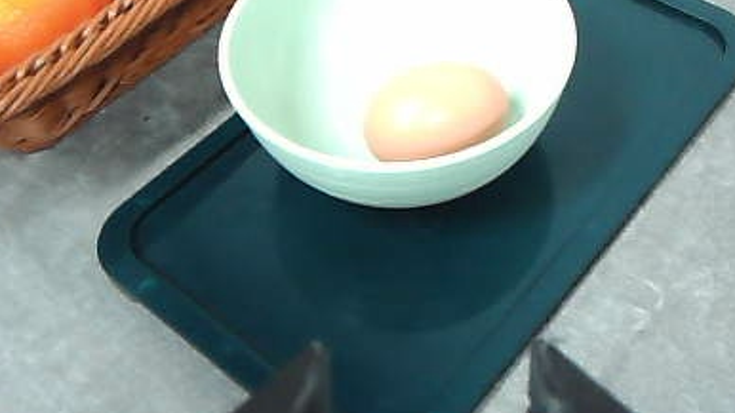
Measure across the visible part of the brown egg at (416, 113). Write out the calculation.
Physical size ≈ 5.7 cm
Edges: (364, 122), (508, 98)
Apparent size = √((508 − 364)² + (122 − 98)²) = 146 px
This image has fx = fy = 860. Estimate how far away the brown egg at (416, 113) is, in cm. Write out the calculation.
Depth = focal length × physical size ÷ apparent size = 860 × 5.7 ÷ 146 = 33.6 cm
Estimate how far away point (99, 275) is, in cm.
33.5
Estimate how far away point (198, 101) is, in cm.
39.0
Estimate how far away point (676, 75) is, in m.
0.38
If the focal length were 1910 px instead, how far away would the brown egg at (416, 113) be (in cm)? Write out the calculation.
Depth = focal length × physical size ÷ apparent size = 1910 × 5.7 ÷ 146 = 74.6 cm
